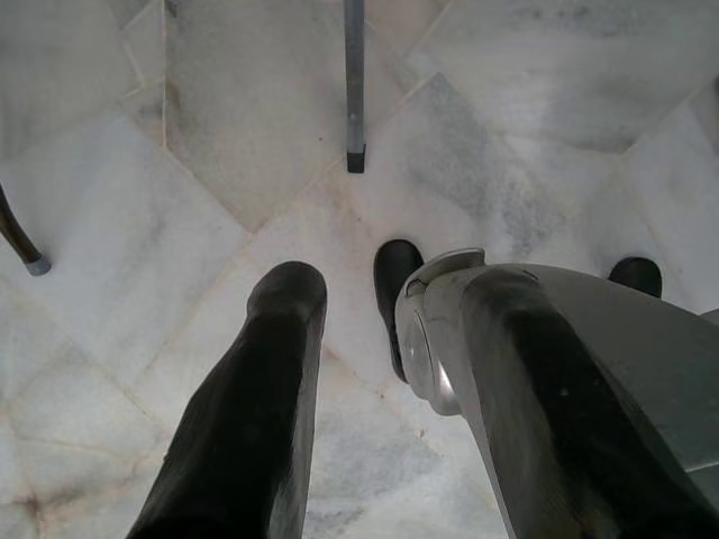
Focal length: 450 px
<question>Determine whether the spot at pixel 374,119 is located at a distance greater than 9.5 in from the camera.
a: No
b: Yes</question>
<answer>b</answer>
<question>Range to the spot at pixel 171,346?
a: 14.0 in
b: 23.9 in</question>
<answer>b</answer>
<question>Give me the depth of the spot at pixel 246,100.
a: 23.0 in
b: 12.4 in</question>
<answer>a</answer>
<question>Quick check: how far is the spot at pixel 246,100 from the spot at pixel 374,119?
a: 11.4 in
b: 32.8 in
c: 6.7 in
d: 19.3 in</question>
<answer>c</answer>
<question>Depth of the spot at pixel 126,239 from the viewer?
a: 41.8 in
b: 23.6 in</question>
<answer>b</answer>
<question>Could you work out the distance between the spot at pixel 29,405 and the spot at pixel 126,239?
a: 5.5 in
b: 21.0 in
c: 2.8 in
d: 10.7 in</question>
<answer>d</answer>
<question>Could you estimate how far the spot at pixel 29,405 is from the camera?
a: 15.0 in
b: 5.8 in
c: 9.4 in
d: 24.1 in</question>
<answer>d</answer>
